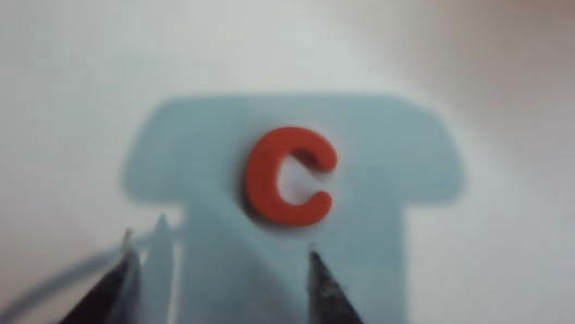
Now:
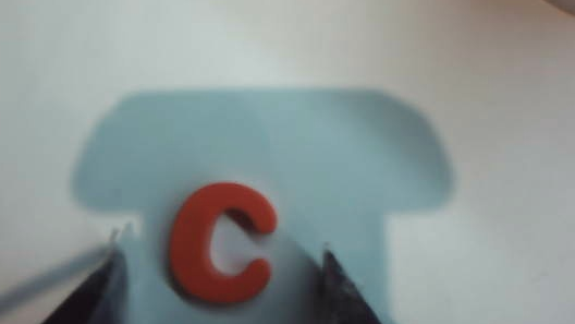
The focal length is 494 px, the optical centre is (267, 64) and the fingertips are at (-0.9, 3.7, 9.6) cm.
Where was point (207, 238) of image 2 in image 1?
[276, 173]
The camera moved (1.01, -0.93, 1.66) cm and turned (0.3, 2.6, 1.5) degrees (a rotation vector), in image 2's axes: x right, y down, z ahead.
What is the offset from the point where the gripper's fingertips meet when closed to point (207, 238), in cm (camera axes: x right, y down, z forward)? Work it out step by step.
Match in image 1: (276, 173)
Lens distortion: small
Without the rotation = (276, 173) rotated by (-0.3, -2.6, -1.5) degrees = (256, 176)
Parallax in y = 176 - 238 = -62 px
Pixels from centre = 176 - 64 = 112 px
Depth = (focal length * move down - pixels from centre * move ahead) / parallax = (494 * (-0.93) - 112 * 1.66) / (-62) = (-459.42 - 185.92) / (-62) = -645.34 / (-62) = 10.4 cm
Right of the camera = (x - centre x) * depth / focal length = (207 - 267) * 10.4 / 494 = -1.3 cm
Down from the camera = (y - centre y) * depth / focal length = (238 - 64) * 10.4 / 494 = 3.7 cm
Offset = (right, down, depth) - fingertips = (-1.3, 3.7, 10.4) - (-0.9, 3.7, 9.6) = (-0.4, 0.0, 0.8) cm
Is that point where the fingertips would close? maybe
